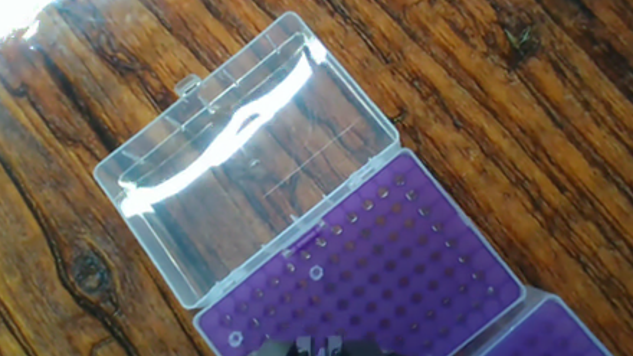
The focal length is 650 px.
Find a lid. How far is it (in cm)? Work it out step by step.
Pixel: (219, 180)
Opposite edges: (142, 243), (344, 69)
Size in pixels = sqrt((344 - 142)^2 + (243 - 69)^2) = 267 px
True size ≈ 13.6 cm
Distance from the camera = focal length * true size / size in pixels = 650 * 13.6 / 267 = 33.1 cm
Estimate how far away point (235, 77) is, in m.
0.331
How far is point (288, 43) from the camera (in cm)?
33.2
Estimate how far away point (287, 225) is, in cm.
32.9
